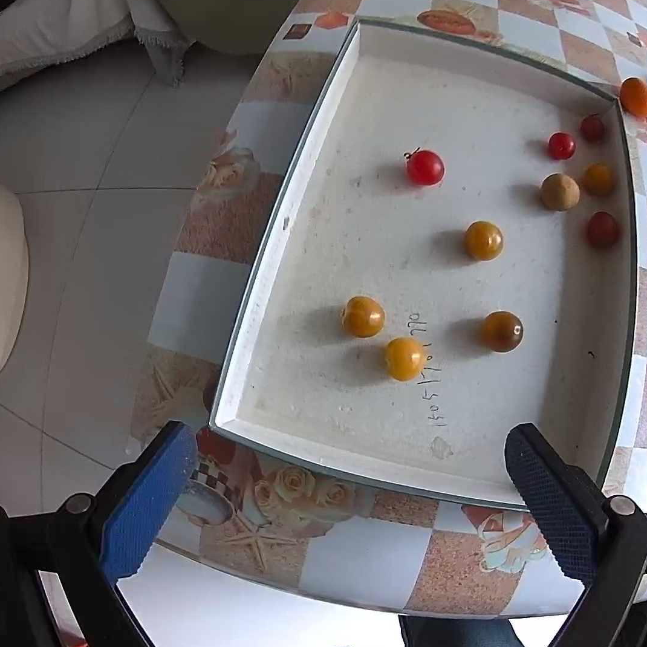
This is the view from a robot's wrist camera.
Q: Imagine a barrier running down the right edge of the frame. Which would be nearer to it sideways, the brownish-yellow tomato at 364,317 or the small brown fruit at 559,189? Answer in JSON.
A: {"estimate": "the small brown fruit"}
Q: Reading the picture as a north-up map, is the small brown fruit at 559,189 further south than the brownish-yellow tomato at 364,317? Answer in JSON.
A: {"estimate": "no"}
Q: Counting sideways only, which of the small brown fruit at 559,189 or the red tomato at 424,167 sits farther from the right side of the frame? Answer in JSON.
A: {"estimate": "the red tomato"}
Q: If you rotated this photo by 180 degrees, would the brownish-yellow tomato at 364,317 be the lower of the two, compared with the red tomato at 424,167? Answer in JSON.
A: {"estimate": "no"}
